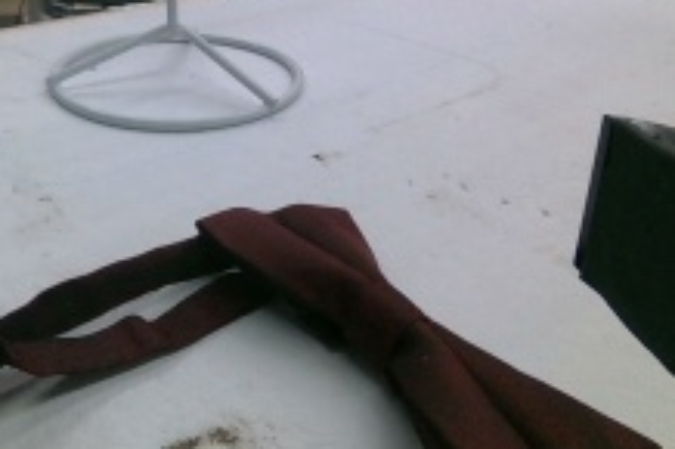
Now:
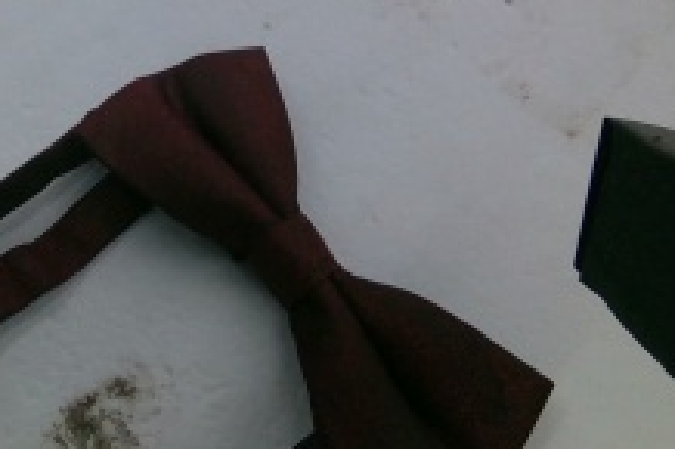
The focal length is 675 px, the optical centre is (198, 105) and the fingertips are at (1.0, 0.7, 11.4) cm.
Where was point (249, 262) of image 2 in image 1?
[345, 344]
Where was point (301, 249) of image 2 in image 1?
[392, 301]
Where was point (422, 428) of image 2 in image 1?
out of view
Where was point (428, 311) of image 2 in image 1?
[523, 377]
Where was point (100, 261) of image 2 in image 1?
[206, 342]
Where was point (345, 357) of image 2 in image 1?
[447, 375]
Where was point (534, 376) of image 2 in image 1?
[641, 439]
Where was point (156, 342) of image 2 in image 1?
[258, 404]
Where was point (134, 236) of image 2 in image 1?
[238, 327]
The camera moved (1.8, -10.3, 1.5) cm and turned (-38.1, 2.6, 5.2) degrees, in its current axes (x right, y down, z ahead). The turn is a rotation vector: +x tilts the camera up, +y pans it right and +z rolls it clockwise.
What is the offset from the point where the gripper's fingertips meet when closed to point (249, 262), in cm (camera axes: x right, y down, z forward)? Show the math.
Match in image 1: (345, 344)
Lens distortion: small
Without the rotation = (345, 344) rotated by (38.1, -2.6, -5.2) degrees = (312, -135)
Shift in y = -135 − 262 = -397 px
Pixels from centre = -135 − 105 = -240 px
Depth = (focal length × move down − pixels from centre × move ahead) / shift = (675 × (-10.3) − (-240) × 1.5) / (-397) = (-6952.5 − (-360)) / (-397) = -6592.5 / (-397) = 16.6 cm
Right of the camera = (x − centre x) × depth / focal length = (249 − 198) × 16.6 / 675 = 1.3 cm
Down from the camera = (y − centre y) × depth / focal length = (262 − 105) × 16.6 / 675 = 3.9 cm
From the fingertips = (right, down, depth) − fingertips = (1.3, 3.9, 16.6) − (1.0, 0.7, 11.4) = (0.3, 3.2, 5.2) cm
Would closing now pinch that exact spot? no
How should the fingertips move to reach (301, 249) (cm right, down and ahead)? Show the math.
Match in image 1: (392, 301)
Lens distortion: small
Without the rotation = (392, 301) rotated by (38.1, -2.6, -5.2) degrees = (362, -184)
Shift in y = -184 − 249 = -433 px
Pixels from centre = -184 − 105 = -289 px
Depth = (focal length × move down − pixels from centre × move ahead) / shift = (675 × (-10.3) − (-289) × 1.5) / (-433) = (-6952.5 − (-433.5)) / (-433) = -6519 / (-433) = 15.1 cm
Right of the camera = (x − centre x) × depth / focal length = (301 − 198) × 15.1 / 675 = 2.3 cm
Down from the camera = (y − centre y) × depth / focal length = (249 − 105) × 15.1 / 675 = 3.2 cm
From the fingertips = (right, down, depth) − fingertips = (2.3, 3.2, 15.1) − (1.0, 0.7, 11.4) = (1.3, 2.5, 3.7) cm
Would closing now pinch that exact spot? no
